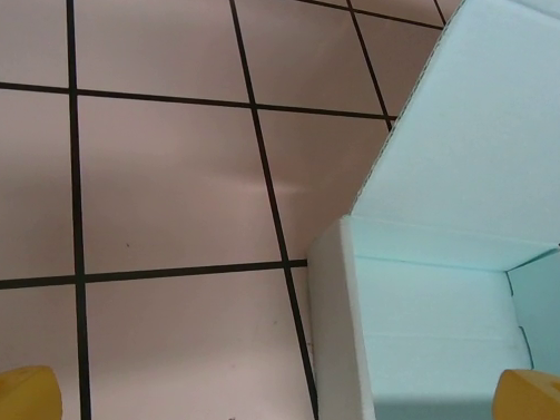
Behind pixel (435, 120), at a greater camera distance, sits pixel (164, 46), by 3.2 in.
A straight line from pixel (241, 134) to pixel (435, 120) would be 4.5 in long.
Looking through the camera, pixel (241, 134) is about 10.1 in away.
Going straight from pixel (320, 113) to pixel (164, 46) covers 4.1 in.
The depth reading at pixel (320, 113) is 11.3 in.
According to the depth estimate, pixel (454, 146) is 7.5 in from the camera.
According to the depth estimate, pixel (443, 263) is 10.6 in from the camera.
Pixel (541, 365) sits 10.1 in from the camera.
